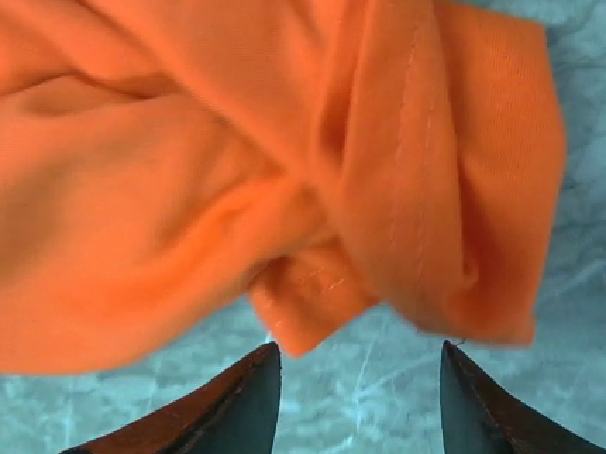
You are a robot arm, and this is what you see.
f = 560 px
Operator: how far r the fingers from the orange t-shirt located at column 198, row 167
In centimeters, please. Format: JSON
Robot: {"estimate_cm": 6.7}
